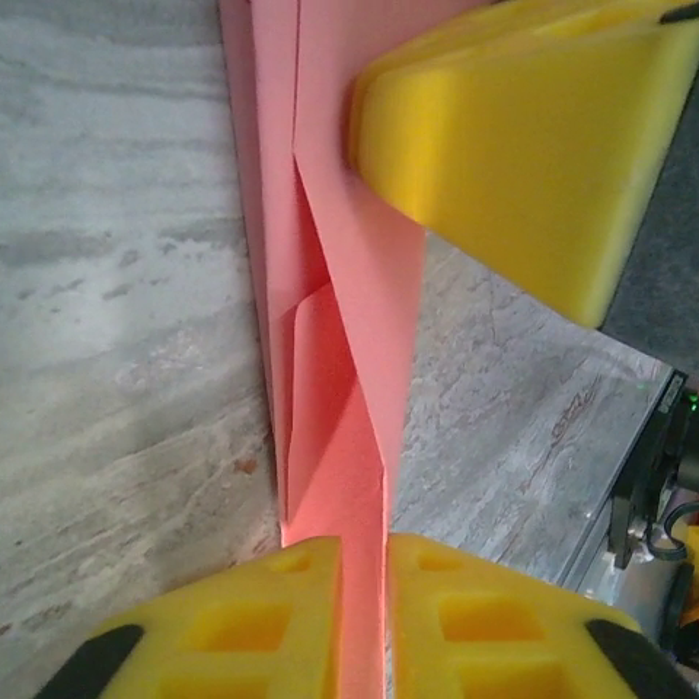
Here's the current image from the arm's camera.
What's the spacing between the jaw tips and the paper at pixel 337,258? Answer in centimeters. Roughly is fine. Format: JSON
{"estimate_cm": 5}

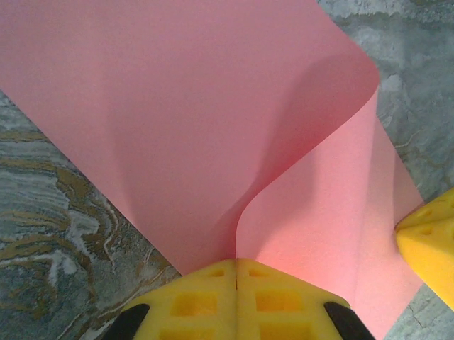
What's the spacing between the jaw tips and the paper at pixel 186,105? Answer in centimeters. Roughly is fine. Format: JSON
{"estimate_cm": 6}

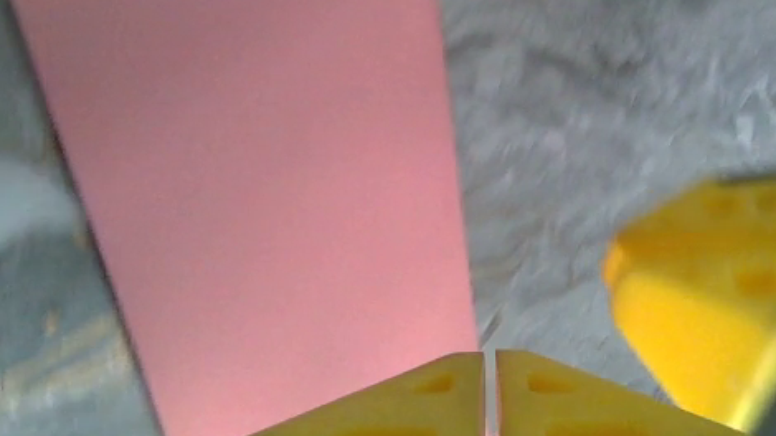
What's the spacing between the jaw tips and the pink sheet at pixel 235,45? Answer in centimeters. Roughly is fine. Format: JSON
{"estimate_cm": 9}

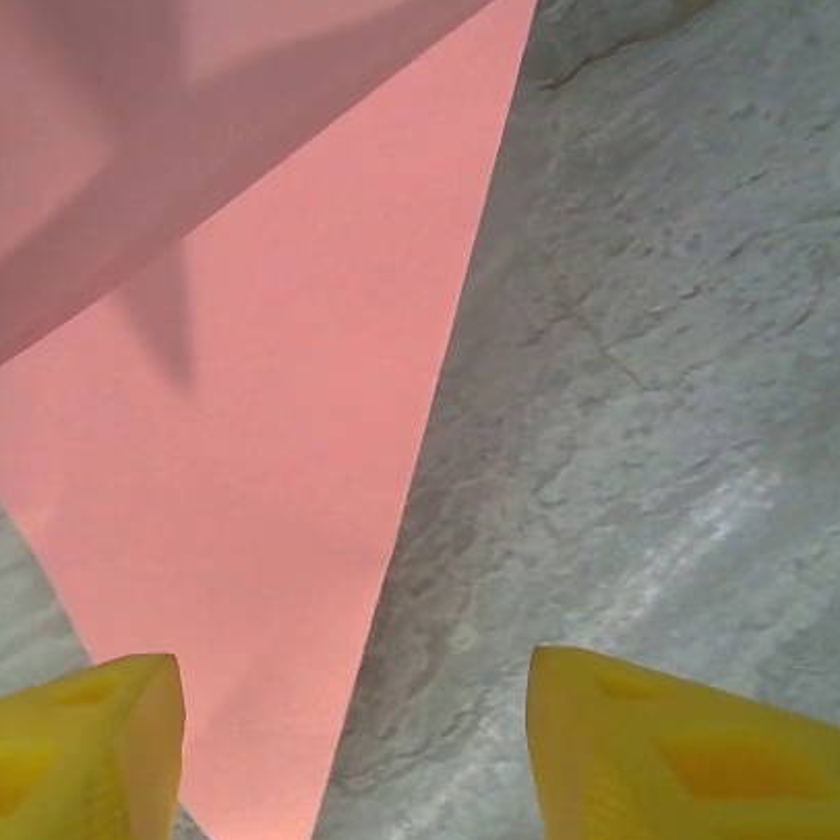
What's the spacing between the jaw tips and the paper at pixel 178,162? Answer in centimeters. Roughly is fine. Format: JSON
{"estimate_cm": 9}

